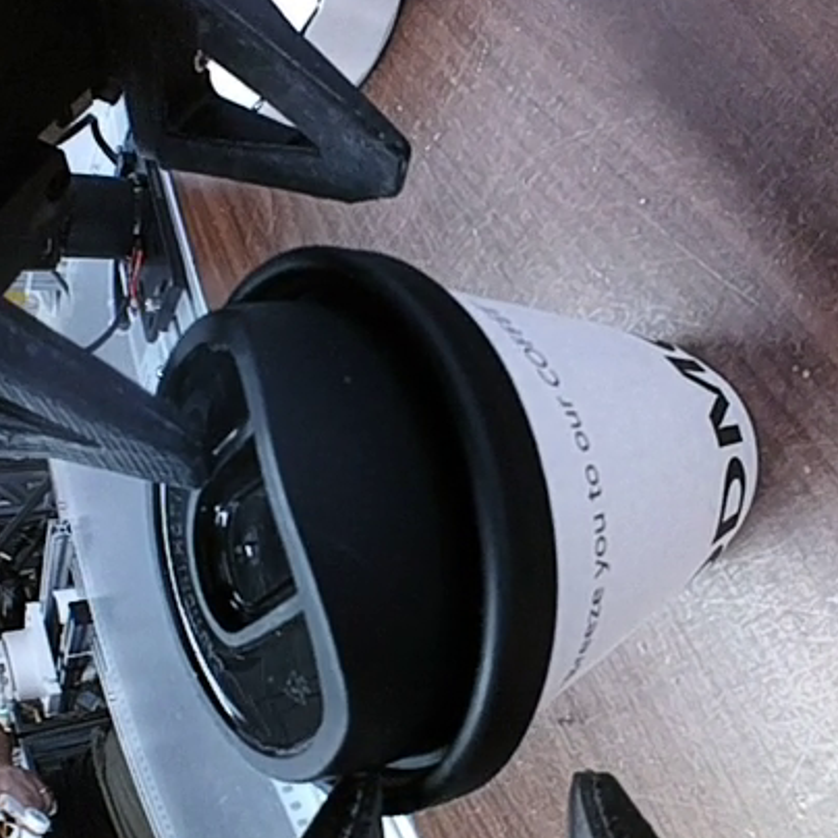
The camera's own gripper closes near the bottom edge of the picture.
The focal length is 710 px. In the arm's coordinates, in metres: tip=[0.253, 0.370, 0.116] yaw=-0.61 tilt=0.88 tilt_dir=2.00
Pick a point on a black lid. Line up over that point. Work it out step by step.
Black lid: at (399, 500)
Going straight down, the gripper lands at: (774, 636)
Gap right in the image ~ 0.005 m, ignoring height (the point only appears left of the landing spot because of the viewpoint)
Gap up in the image ~ 0.047 m
Image right, in the arm's axes = (cos(yaw), sin(yaw)) = (cos(-0.61), sin(-0.61)) = (0.820, -0.573)
Image up, in the arm's axes = (-sin(yaw), cos(yaw)) = (0.573, 0.820)
Move = gap right * image right + gap up * image up = 0.005 * (0.820, -0.573) + 0.047 * (0.573, 0.820) = (0.031, 0.036) m
Goal = tip + move = (0.253, 0.370) + (0.031, 0.036) = (0.284, 0.406) m
Length of the move = sqrt(0.031**2 + 0.036**2) = 0.048 m
Lined up to begin with (within 0.02 m)? 0.048 >= 0.02, so no
